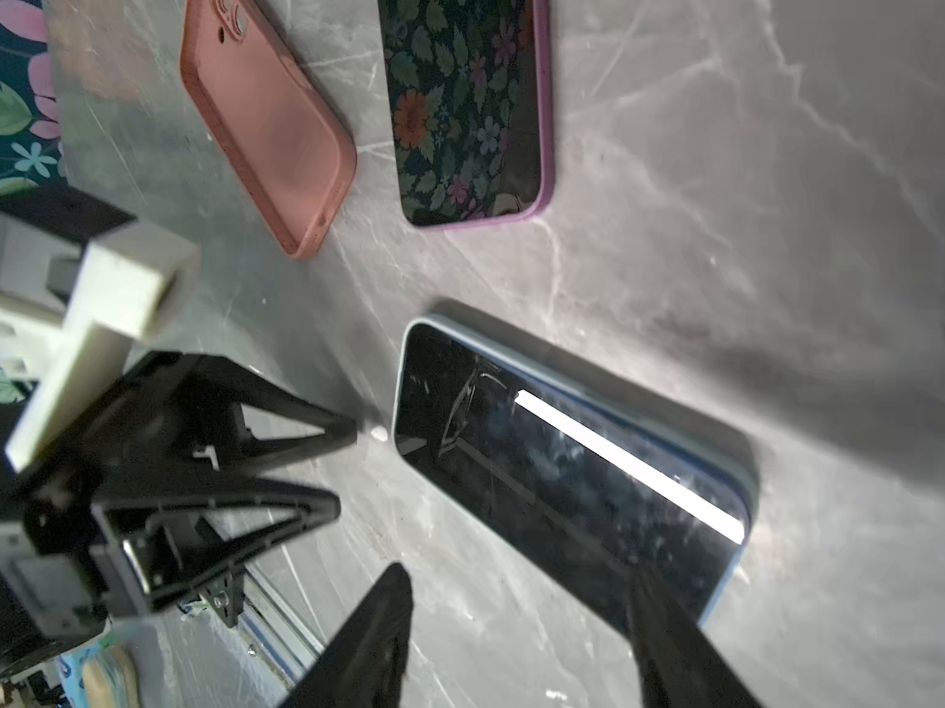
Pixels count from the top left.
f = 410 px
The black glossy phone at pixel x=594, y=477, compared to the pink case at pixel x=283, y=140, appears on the right side in the image.
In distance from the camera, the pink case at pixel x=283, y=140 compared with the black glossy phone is farther.
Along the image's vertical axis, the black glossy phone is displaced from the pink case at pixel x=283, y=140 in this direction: down.
